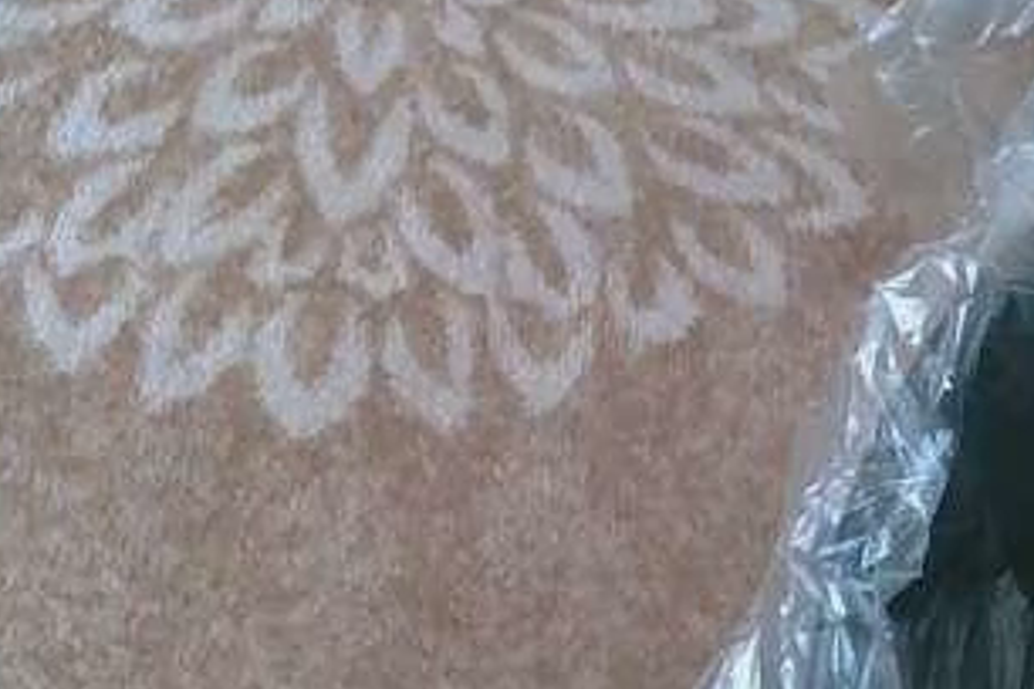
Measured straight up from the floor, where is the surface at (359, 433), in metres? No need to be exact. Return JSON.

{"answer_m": 0.00}

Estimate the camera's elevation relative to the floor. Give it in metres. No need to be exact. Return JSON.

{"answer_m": 0.44}

